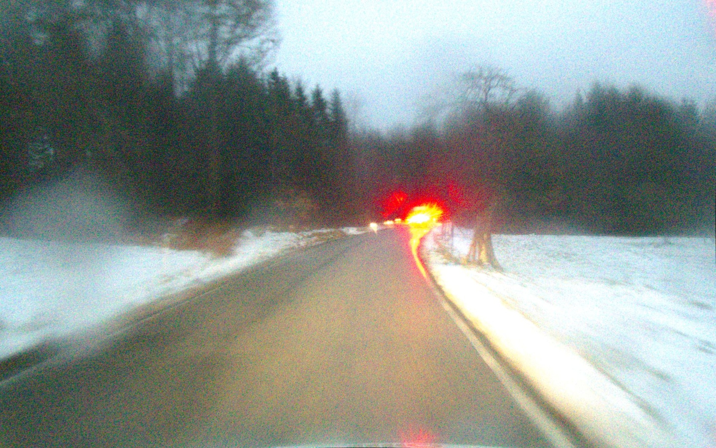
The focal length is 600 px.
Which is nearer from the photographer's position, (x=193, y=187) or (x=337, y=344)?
(x=337, y=344)

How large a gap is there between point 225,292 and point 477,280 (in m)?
6.17

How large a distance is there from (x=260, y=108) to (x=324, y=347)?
2580 inches

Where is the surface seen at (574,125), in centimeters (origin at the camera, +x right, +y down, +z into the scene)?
(2472, -1067, 7083)

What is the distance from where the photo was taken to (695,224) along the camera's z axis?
69.9 meters

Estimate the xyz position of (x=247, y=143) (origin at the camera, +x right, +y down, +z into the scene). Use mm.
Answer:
(-13661, -8606, 70570)

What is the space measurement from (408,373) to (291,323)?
3.17 meters

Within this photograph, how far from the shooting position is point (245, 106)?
73809 mm

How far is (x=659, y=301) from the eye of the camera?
48.3 feet

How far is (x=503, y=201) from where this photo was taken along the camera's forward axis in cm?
2247

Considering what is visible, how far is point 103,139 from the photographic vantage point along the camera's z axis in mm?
37385

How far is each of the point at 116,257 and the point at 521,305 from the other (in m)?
21.7

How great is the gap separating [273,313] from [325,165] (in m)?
66.4

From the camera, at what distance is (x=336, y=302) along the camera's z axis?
11168mm

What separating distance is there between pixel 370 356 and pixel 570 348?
8.54ft

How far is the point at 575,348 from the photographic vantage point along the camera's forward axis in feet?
24.7

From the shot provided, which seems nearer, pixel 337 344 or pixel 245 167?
pixel 337 344

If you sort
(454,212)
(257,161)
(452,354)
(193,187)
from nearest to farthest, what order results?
(452,354), (454,212), (193,187), (257,161)

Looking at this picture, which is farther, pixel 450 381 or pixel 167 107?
pixel 167 107

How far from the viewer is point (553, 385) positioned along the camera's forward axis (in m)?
6.03

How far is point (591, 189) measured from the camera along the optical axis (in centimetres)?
6586

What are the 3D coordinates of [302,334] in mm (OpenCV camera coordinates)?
(-835, 1482, 8236)

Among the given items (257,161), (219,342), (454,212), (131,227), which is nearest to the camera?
(219,342)
